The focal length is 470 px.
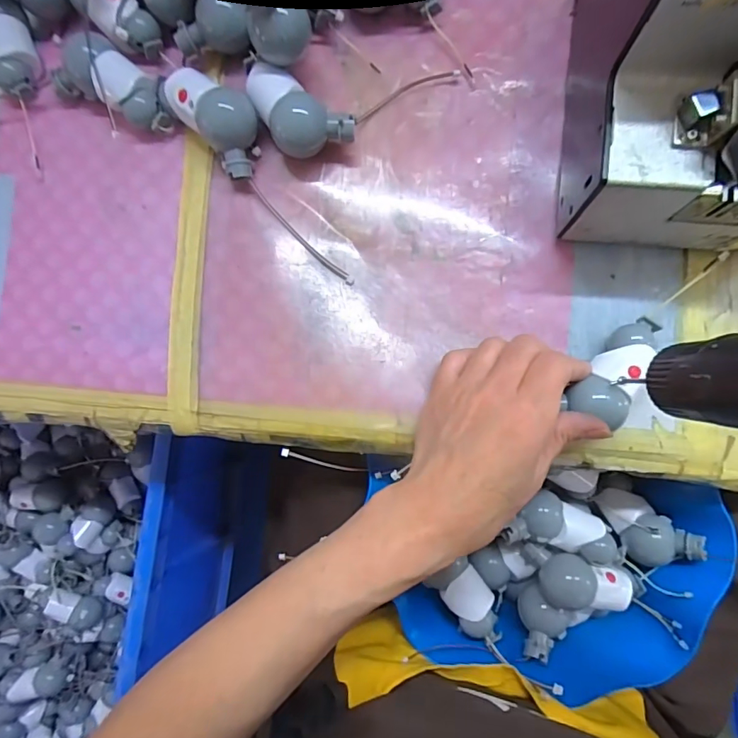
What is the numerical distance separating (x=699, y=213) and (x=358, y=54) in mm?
237

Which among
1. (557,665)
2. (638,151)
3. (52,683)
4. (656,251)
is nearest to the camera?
(638,151)

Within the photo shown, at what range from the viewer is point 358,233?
31.1 cm

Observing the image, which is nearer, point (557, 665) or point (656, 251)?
point (656, 251)

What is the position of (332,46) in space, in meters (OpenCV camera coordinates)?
(-0.025, -0.222, 0.323)

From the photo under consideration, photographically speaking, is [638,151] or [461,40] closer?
[638,151]

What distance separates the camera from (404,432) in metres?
0.308

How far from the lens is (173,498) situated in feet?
1.532

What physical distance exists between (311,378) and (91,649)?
0.538 m

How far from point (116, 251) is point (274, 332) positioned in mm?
125

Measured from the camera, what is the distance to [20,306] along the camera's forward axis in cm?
32.8

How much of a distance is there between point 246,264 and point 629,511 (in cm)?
33.4

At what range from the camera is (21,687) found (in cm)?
52.7

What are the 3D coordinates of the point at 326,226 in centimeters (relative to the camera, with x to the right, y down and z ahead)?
(-2.8, -9.4, 31.0)

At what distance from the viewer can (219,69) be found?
0.328 meters

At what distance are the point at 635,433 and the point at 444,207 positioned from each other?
19.0 cm

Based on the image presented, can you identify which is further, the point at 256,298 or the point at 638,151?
the point at 256,298

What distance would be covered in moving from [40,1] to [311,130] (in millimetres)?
226

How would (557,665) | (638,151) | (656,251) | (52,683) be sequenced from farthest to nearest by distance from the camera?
(52,683) > (557,665) > (656,251) > (638,151)

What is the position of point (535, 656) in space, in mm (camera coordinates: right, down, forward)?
(117, 202, 330)

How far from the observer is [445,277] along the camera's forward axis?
31.0 cm

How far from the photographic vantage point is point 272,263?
311 mm

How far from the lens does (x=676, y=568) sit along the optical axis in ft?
1.109
